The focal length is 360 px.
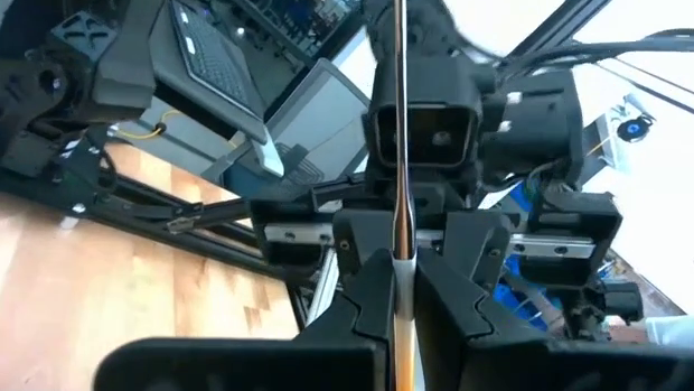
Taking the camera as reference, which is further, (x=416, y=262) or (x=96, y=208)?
(x=96, y=208)

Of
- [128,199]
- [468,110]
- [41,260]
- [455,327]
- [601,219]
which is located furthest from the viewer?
[128,199]

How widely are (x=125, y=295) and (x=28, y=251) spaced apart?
0.269ft

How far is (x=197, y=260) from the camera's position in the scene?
1.411 feet

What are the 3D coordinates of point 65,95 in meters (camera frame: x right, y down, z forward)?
(-0.218, -0.077, 0.282)

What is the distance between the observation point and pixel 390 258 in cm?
9.5

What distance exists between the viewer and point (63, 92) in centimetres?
28.1

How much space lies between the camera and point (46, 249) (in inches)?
12.26

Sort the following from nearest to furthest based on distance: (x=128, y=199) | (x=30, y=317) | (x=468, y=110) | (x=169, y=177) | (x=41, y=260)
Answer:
(x=468, y=110), (x=30, y=317), (x=41, y=260), (x=128, y=199), (x=169, y=177)

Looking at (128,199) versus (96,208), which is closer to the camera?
(96,208)

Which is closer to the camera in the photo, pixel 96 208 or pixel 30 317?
pixel 30 317

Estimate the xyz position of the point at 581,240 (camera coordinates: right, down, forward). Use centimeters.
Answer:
(12.9, 2.5, 19.6)

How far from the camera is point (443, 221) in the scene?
7.01 inches

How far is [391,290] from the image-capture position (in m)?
0.08

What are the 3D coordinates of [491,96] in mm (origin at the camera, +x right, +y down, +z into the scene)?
(71, -48, 176)

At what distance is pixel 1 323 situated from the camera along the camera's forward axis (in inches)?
9.96

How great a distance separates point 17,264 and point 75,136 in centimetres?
11.6

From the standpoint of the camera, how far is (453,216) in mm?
175

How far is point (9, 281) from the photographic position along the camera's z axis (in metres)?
0.27

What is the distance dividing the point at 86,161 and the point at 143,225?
0.277ft

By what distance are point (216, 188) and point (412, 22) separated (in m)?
0.42

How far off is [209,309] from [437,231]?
307 mm

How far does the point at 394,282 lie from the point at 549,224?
6.10 inches
